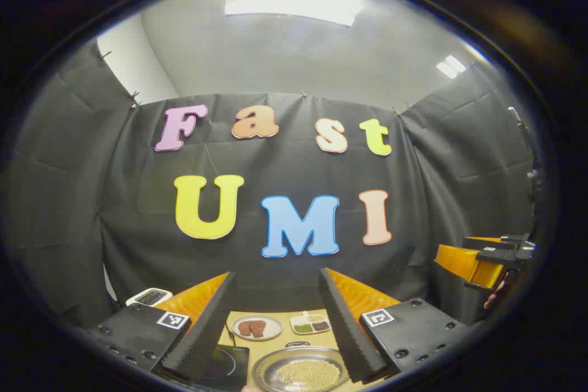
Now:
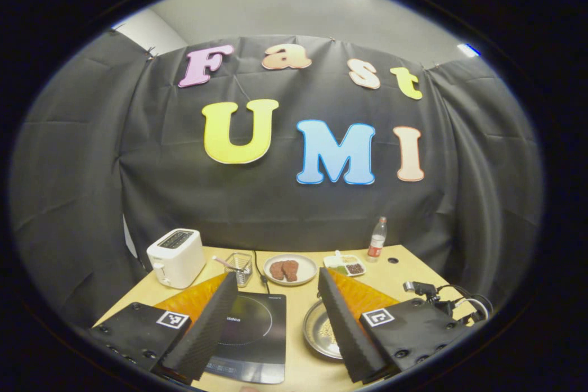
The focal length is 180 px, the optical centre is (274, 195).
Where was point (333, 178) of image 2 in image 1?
[298, 251]
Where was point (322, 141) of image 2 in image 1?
[286, 217]
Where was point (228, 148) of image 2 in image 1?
[197, 224]
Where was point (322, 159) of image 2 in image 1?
[286, 234]
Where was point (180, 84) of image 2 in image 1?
[156, 147]
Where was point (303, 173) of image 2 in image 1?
[267, 248]
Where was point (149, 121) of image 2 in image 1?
[129, 183]
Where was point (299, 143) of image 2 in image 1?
[263, 220]
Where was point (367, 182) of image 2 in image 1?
[331, 252]
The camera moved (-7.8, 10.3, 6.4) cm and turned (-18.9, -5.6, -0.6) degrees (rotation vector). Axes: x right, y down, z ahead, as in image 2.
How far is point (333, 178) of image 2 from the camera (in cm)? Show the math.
In image 1: (298, 251)
Lens distortion: too large to triangulate
Depth: about 76.4 cm
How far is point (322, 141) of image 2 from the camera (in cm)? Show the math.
In image 1: (286, 217)
Lens distortion: too large to triangulate
Depth: about 72.5 cm
